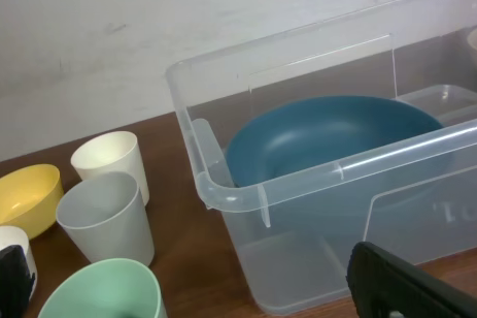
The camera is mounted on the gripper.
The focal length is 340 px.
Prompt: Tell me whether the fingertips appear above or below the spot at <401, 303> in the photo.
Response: Above

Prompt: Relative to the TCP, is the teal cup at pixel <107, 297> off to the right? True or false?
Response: False

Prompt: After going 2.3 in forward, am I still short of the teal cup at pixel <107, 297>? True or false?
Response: True

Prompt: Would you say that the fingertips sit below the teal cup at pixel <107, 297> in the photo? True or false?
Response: False

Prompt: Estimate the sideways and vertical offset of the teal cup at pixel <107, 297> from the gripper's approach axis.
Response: Left by 2.3 in, then down by 5.0 in

